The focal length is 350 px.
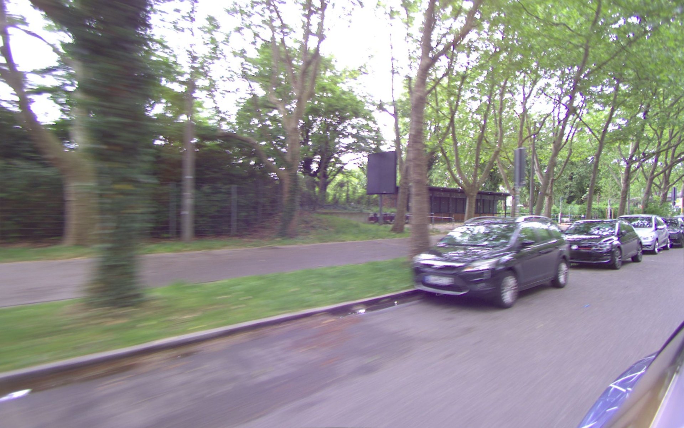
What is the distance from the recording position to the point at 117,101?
15.1ft

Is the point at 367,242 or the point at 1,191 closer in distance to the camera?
the point at 1,191

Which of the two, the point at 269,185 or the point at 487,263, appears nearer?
the point at 487,263

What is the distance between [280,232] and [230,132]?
4.66 metres

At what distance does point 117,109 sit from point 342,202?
26922 millimetres

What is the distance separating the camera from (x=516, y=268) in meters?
6.26

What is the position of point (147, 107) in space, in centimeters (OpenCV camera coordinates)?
(-255, -132, 475)

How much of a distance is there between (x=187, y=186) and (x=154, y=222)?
7.14 feet

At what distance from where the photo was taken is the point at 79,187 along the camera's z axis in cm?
472

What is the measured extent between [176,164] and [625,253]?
55.4 feet

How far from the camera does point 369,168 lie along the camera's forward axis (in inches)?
993

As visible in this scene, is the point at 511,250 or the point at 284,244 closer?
the point at 511,250

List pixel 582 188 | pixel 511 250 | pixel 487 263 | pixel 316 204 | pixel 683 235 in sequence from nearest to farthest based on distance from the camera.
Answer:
pixel 487 263
pixel 511 250
pixel 683 235
pixel 316 204
pixel 582 188

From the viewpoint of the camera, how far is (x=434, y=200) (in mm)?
35578

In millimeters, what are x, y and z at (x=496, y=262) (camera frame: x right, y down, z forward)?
(2625, 840, 5848)

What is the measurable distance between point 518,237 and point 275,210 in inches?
590

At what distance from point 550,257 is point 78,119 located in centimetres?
817

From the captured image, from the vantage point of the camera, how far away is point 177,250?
1106 centimetres

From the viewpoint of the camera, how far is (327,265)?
30.3ft

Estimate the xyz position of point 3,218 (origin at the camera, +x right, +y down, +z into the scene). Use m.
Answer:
(-11.48, 0.30, 12.17)

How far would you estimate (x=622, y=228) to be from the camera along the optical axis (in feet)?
35.7

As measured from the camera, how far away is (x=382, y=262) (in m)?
9.67

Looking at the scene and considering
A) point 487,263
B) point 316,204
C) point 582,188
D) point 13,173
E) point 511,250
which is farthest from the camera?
point 582,188
